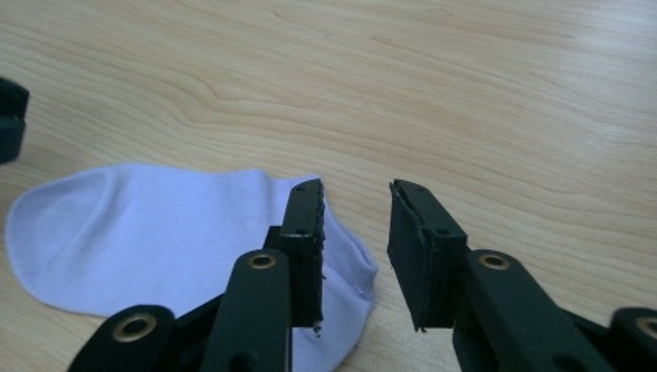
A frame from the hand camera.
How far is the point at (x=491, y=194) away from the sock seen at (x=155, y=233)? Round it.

17 cm

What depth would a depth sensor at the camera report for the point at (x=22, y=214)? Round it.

17 cm

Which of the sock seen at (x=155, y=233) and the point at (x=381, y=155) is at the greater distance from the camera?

The point at (x=381, y=155)

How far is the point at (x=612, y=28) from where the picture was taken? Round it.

26 cm

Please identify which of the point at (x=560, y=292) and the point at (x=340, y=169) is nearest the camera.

The point at (x=560, y=292)

